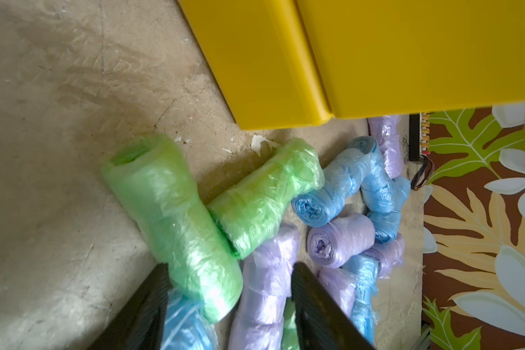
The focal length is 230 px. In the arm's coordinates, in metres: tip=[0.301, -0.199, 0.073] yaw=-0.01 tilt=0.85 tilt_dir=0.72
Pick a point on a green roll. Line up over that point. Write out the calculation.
Green roll: at (169, 215)
Where the gripper would land: (192, 252)
Gap right in the image ≈ -0.013 m
Gap up in the image ≈ 0.020 m
Image right, in the arm's axes = (cos(yaw), sin(yaw)) = (cos(-0.01), sin(-0.01)) = (1.000, -0.010)
Image up, in the arm's axes = (-sin(yaw), cos(yaw)) = (0.010, 1.000)
Move = gap right × image right + gap up × image up = -0.013 × (1.000, -0.010) + 0.020 × (0.010, 1.000) = (-0.013, 0.020) m
Target = tip + move = (0.301, -0.199) + (-0.013, 0.020) = (0.288, -0.179) m
Distance to move = √((-0.013)² + 0.020²) = 0.024 m
Lined up already (within 0.02 m)? 0.024 ≥ 0.02, so no
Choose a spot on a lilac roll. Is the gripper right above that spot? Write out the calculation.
Lilac roll: at (265, 282)
Where the gripper would land: (192, 252)
Gap right in the image ≈ 0.060 m
Gap up in the image ≈ -0.035 m
Image right, in the arm's axes = (cos(yaw), sin(yaw)) = (cos(-0.01), sin(-0.01)) = (1.000, -0.010)
Image up, in the arm's axes = (-sin(yaw), cos(yaw)) = (0.010, 1.000)
Move = gap right × image right + gap up × image up = 0.060 × (1.000, -0.010) + (-0.035) × (0.010, 1.000) = (0.060, -0.036) m
Target = tip + move = (0.301, -0.199) + (0.060, -0.036) = (0.361, -0.235) m
Distance to move = √(0.060² + (-0.036)²) = 0.070 m
Lined up (within 0.02 m)? 0.070 ≥ 0.02, so no
